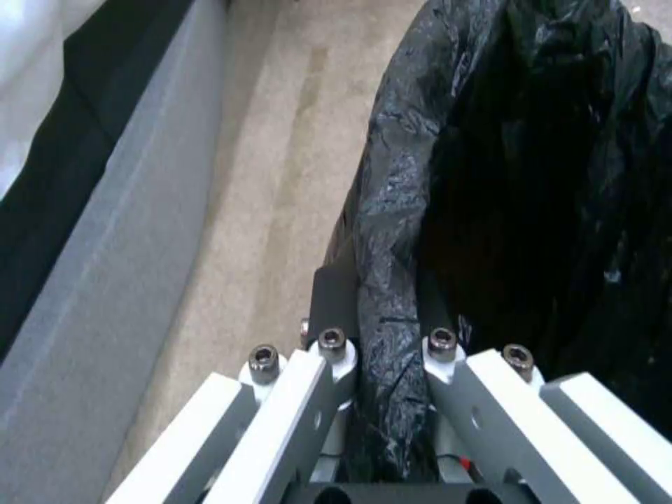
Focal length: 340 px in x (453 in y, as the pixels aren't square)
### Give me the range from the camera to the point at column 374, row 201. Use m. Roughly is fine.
Close to 0.11 metres.

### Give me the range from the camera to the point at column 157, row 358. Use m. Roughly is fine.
Close to 0.51 metres.

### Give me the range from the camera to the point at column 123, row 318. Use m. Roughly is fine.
Close to 0.44 metres.

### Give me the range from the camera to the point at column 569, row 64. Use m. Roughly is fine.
Close to 0.15 metres.

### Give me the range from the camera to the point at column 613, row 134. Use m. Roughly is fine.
Close to 0.16 metres.

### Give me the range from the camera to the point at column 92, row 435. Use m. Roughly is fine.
Close to 0.41 metres.

